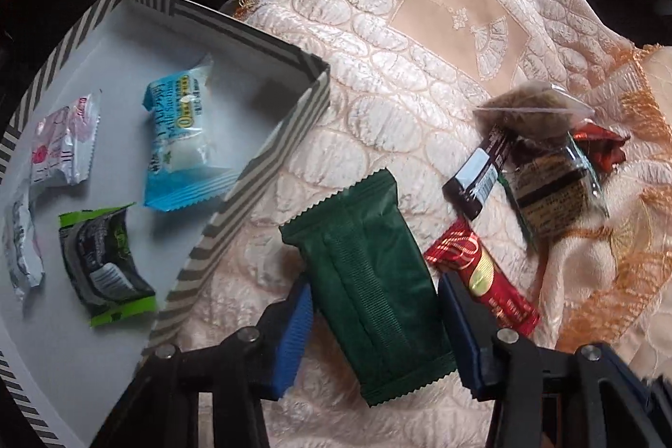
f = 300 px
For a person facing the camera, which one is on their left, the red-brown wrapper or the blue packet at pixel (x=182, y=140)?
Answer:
the red-brown wrapper
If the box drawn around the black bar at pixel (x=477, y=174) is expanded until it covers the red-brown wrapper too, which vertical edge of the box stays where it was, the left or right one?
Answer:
left
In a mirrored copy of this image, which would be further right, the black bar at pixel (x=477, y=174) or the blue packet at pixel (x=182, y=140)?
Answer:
the blue packet
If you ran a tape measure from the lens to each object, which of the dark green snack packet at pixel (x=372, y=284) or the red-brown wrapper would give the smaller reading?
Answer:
the dark green snack packet
